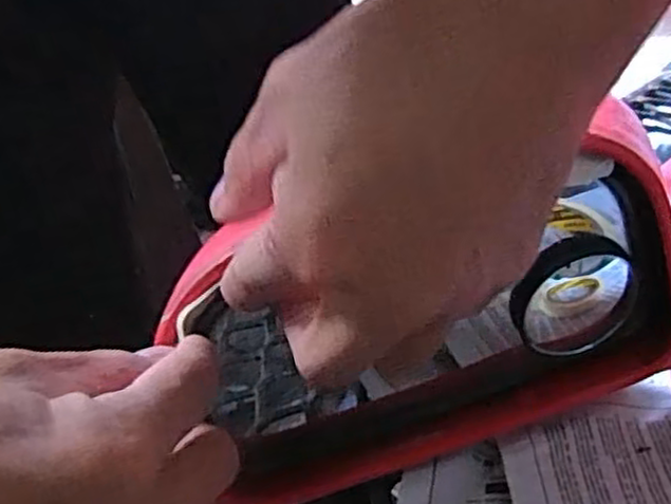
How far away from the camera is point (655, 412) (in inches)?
12.20

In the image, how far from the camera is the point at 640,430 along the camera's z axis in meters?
0.301

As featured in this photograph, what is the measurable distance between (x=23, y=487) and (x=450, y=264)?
0.101 meters

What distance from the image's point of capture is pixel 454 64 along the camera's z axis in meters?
0.163

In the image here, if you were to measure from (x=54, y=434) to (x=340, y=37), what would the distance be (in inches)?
4.23

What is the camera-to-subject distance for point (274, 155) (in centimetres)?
19.9

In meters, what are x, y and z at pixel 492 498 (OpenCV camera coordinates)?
(0.063, 0.099, 0.285)

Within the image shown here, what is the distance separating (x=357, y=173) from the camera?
0.165m

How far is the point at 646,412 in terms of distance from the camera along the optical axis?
31.0 centimetres

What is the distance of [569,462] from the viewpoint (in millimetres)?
286

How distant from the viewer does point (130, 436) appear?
0.573 ft

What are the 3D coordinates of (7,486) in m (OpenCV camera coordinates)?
(-0.066, 0.049, 0.165)

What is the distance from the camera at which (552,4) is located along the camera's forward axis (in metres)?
0.163

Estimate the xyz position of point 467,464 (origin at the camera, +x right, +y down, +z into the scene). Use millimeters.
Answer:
(55, 89, 298)
